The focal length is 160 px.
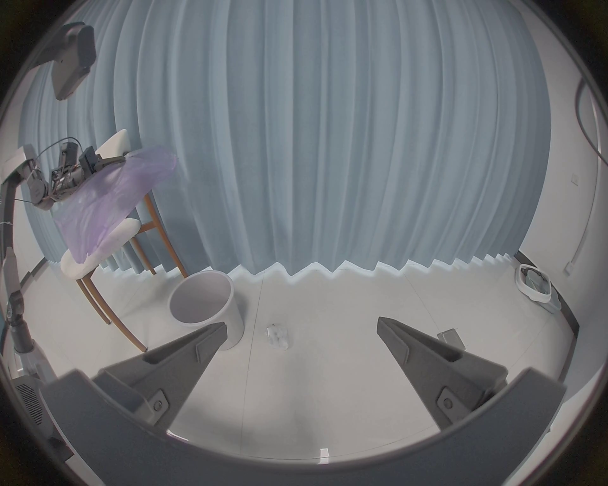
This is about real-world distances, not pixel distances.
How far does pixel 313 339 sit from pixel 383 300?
0.350m

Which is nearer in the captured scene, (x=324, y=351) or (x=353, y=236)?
(x=324, y=351)

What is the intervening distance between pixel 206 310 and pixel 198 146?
62.1 cm

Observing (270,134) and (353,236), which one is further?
(353,236)

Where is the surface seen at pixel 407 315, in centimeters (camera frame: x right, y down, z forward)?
(43.4, 30.2, 58.3)

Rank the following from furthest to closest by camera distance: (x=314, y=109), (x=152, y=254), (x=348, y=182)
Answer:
(x=152, y=254) > (x=348, y=182) > (x=314, y=109)

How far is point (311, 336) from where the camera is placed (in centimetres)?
55.0

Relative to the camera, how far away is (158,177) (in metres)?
0.513

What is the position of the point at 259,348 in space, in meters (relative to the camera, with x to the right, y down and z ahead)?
(-0.154, 0.369, 0.509)

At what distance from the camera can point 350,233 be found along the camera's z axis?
28.78 inches

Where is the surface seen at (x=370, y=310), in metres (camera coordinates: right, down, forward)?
(0.281, 0.279, 0.626)

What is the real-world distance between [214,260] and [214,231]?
146 millimetres

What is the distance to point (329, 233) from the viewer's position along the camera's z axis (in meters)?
0.746

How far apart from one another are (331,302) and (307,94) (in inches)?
30.90

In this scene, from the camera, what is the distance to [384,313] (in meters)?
0.611

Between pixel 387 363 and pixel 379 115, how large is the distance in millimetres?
843

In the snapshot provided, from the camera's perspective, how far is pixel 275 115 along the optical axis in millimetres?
465

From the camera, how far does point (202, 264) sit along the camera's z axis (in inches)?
32.36

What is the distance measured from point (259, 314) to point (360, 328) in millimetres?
408

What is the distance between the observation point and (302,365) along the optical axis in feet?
1.504

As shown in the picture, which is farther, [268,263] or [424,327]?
[268,263]

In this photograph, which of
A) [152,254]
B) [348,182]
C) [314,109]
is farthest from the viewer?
[152,254]

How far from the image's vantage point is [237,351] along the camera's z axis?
0.494 metres
